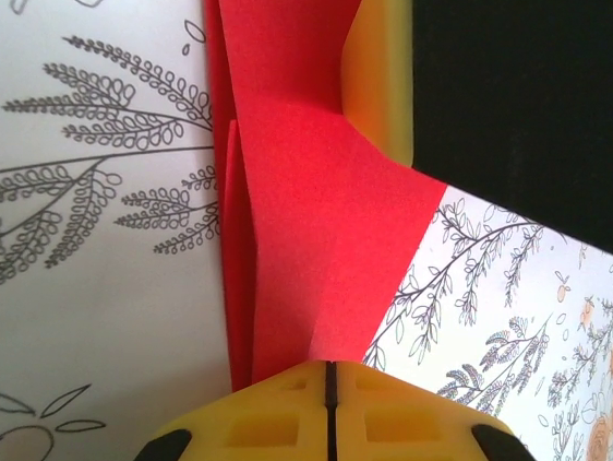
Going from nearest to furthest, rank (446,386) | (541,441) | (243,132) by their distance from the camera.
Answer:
(243,132)
(446,386)
(541,441)

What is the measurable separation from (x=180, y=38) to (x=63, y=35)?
0.062ft

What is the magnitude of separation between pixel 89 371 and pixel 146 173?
1.33 inches

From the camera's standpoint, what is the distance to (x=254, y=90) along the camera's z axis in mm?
85

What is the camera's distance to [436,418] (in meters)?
0.065

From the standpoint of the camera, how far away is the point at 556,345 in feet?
0.641

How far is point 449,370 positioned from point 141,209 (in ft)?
0.362

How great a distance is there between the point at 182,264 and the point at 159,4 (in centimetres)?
4.6

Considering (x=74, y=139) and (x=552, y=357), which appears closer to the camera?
(x=74, y=139)

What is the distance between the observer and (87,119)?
6.8 centimetres

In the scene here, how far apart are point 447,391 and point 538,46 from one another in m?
0.117

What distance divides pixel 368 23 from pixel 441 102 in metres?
0.024

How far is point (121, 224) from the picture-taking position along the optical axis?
7.2 centimetres

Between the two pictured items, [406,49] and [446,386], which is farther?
[446,386]

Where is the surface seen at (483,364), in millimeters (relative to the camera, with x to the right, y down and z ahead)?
(64, 48, 151)

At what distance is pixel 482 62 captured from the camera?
0.054 metres

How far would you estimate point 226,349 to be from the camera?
0.086 meters

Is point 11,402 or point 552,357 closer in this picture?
point 11,402

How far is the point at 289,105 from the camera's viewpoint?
0.090 meters

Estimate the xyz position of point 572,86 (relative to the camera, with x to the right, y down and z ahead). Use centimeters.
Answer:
(3.1, -1.7, 4.7)

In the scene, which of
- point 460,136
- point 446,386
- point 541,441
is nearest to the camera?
point 460,136

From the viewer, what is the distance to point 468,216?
5.52 inches

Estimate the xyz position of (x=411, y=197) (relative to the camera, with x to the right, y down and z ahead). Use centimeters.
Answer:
(2.9, -0.9, 11.5)
